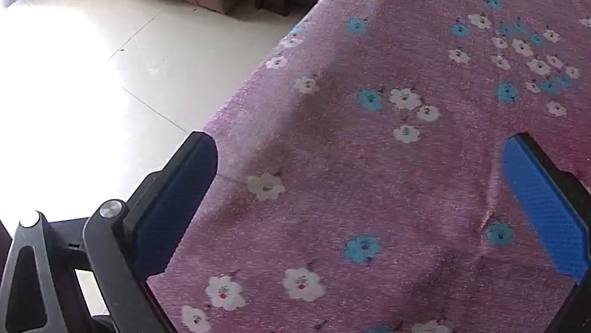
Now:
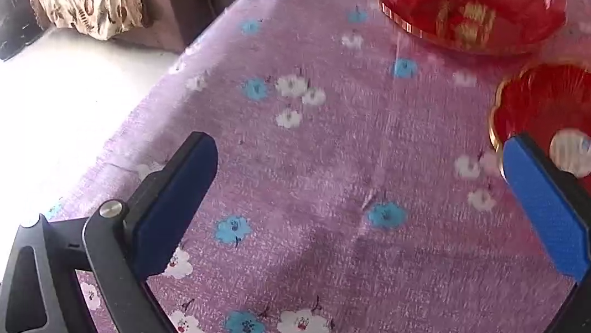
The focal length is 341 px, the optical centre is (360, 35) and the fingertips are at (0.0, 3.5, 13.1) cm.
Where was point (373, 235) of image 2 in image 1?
[493, 254]
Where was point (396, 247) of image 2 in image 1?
[509, 264]
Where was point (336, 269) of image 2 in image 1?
[459, 283]
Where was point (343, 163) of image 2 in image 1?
[461, 183]
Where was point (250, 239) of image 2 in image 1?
[382, 258]
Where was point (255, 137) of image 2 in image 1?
[374, 151]
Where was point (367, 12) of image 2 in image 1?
[468, 27]
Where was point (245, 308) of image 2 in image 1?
[382, 325]
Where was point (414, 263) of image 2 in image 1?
[520, 276]
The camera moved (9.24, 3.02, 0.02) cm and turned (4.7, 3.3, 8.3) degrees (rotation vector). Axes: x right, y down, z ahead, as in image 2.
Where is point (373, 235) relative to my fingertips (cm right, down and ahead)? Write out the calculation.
Same point in image 1: (493, 254)
Lens distortion: too large to triangulate
Estimated depth ≈ 18.0 cm
Right of the camera ≈ 0.8 cm
Down from the camera ≈ 12.1 cm
From the fingertips = (right, down, depth) - fingertips = (0.8, 12.1, 18.0) - (0.0, 3.5, 13.1) = (0.8, 8.6, 4.9) cm
Between the fingers? no
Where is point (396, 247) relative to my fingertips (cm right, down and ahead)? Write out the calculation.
Same point in image 1: (509, 264)
Lens distortion: too large to triangulate
Estimated depth ≈ 17.3 cm
Right of the camera ≈ 2.1 cm
Down from the camera ≈ 12.6 cm
From the fingertips = (right, down, depth) - fingertips = (2.1, 12.6, 17.3) - (0.0, 3.5, 13.1) = (2.1, 9.1, 4.2) cm
Between the fingers? no
